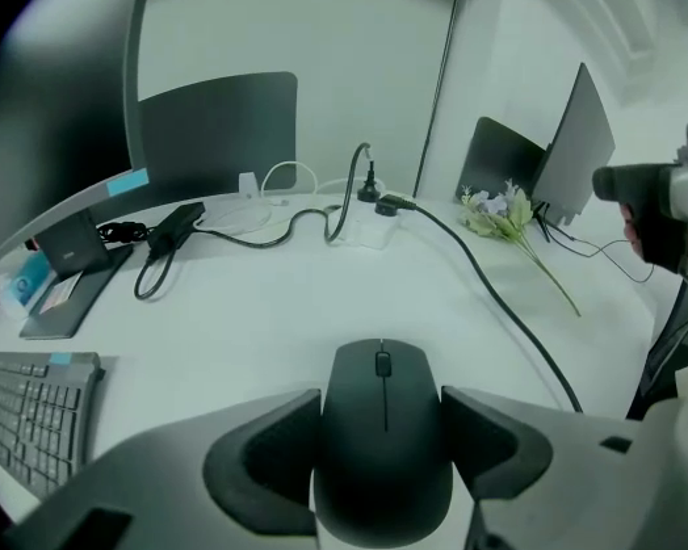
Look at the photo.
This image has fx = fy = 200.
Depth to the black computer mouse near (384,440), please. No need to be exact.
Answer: Approximately 3 in
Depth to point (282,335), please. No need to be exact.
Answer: Approximately 6 in
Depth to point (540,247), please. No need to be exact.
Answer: Approximately 14 in
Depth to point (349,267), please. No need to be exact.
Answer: Approximately 9 in
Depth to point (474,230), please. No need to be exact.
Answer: Approximately 14 in
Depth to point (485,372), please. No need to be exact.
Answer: Approximately 5 in
